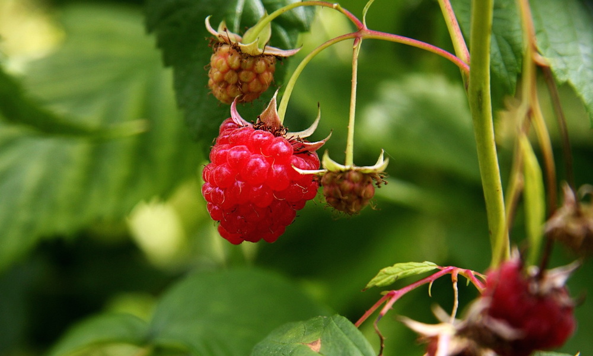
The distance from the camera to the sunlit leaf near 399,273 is 158 mm.
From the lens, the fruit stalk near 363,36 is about 163 mm away.
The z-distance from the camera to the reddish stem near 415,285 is 157 mm.
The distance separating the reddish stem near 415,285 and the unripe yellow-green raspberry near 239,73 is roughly 51 mm.
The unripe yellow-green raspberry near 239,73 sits 170 mm from the camera.
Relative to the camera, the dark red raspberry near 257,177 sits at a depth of 165 mm.
